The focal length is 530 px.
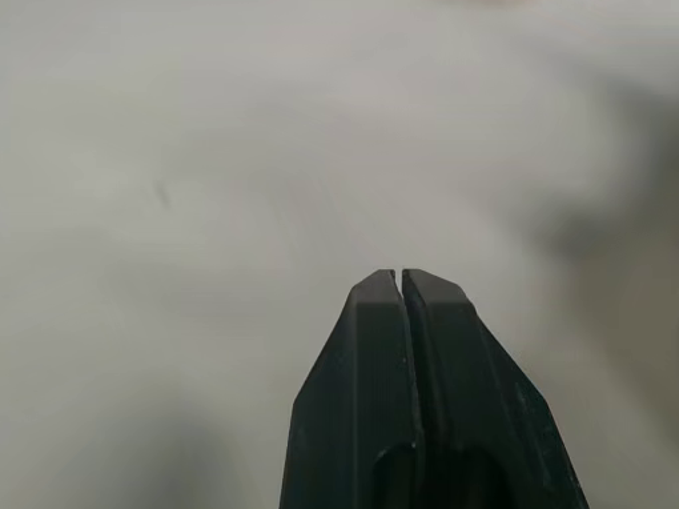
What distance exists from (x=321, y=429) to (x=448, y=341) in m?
0.020

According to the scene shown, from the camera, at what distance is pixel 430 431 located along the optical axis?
2.39 inches

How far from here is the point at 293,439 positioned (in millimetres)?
61

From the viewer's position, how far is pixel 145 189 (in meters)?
0.187

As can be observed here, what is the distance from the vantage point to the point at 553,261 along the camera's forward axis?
0.579 feet

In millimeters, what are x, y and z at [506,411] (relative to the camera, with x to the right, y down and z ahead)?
(20, 18, 61)

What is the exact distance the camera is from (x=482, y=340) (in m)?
0.070

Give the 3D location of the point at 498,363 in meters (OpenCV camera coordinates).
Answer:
(0.020, 0.014, 0.067)

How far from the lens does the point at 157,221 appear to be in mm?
178

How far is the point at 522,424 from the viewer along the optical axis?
0.061m

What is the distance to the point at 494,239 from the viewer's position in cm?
18.2

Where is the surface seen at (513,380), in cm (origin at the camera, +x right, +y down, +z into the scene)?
(2.2, 1.6, 6.6)

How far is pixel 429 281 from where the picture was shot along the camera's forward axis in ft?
0.270
